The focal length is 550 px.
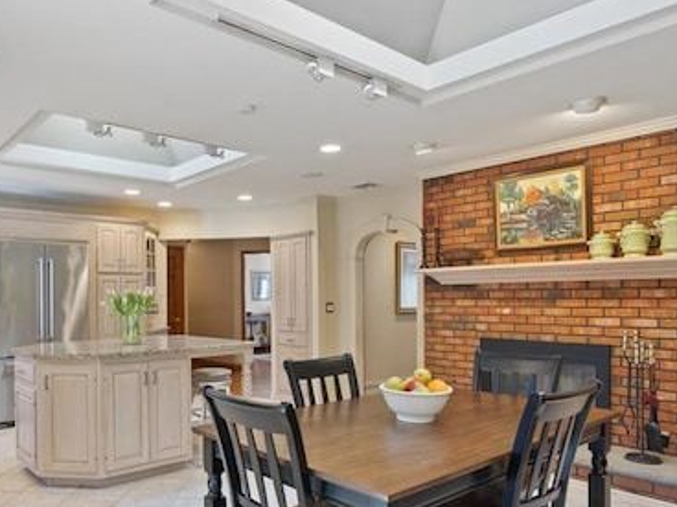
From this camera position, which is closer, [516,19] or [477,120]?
[516,19]

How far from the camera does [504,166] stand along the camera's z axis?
483 cm

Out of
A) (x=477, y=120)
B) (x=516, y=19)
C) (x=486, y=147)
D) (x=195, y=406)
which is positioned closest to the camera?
(x=516, y=19)

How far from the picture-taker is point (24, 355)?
3430mm

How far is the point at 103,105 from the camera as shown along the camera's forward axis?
10.3 ft

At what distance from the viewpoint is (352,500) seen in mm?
1556

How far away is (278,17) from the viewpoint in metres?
2.44

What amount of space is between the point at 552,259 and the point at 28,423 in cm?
399

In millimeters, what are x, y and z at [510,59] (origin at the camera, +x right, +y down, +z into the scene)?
(821, -948, 2989)

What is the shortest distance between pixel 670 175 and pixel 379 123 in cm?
193

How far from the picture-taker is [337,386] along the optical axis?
9.29 ft

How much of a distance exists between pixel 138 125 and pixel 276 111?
948 mm

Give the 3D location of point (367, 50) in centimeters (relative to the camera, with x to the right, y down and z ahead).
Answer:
(12, -100, 288)

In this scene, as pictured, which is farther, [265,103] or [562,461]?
[265,103]

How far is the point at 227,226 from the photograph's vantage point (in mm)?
6919

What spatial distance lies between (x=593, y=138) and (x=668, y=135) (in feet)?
1.43

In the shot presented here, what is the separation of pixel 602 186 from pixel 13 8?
387 cm

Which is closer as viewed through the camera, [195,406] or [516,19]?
[516,19]

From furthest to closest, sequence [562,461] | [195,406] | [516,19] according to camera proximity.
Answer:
1. [195,406]
2. [516,19]
3. [562,461]

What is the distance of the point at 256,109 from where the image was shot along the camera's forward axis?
337cm

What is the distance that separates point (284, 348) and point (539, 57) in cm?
458

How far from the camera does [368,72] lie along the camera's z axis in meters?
2.95

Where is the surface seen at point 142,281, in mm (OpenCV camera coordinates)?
(-2243, 325, 6013)
